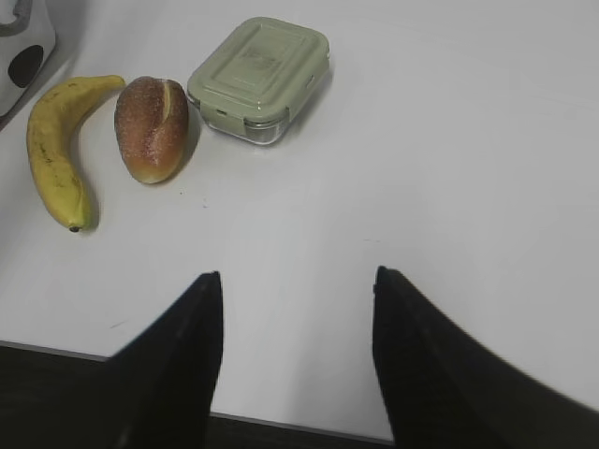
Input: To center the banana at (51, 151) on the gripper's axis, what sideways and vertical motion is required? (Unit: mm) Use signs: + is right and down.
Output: -211, 51
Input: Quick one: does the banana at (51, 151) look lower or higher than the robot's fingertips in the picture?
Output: higher
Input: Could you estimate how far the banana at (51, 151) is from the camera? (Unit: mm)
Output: 409
